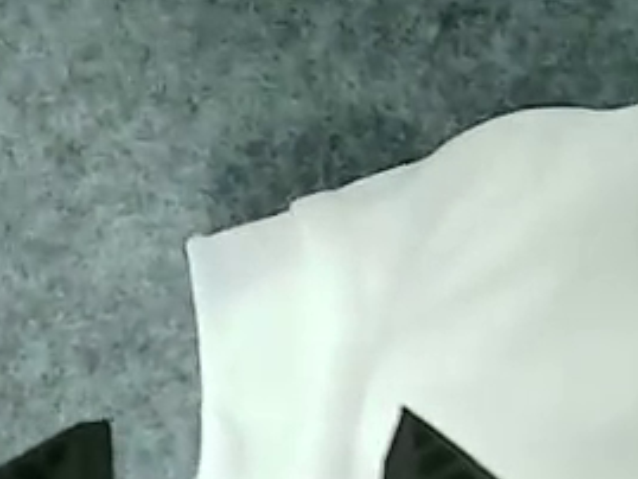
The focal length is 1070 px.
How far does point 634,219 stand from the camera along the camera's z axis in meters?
0.20

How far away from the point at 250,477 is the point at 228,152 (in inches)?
2.30

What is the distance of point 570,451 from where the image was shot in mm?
201

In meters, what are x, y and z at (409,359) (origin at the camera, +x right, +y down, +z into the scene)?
(0.015, 0.021, 0.188)

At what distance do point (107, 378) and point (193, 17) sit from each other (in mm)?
68

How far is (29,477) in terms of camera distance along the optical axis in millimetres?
115

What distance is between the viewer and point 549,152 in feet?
0.63

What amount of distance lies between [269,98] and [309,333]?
1.69 inches

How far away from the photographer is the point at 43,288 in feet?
0.64

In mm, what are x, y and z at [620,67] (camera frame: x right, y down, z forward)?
(52, -30, 196)

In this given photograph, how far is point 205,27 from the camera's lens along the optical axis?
189mm

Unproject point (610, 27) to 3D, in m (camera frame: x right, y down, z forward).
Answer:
(0.050, -0.036, 0.195)

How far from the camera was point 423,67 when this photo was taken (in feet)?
0.64

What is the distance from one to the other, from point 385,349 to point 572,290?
35mm

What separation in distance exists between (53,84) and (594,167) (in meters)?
0.10

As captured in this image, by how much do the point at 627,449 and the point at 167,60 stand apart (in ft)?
0.36

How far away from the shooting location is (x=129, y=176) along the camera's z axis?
193 millimetres

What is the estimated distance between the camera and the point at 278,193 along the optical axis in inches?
7.70
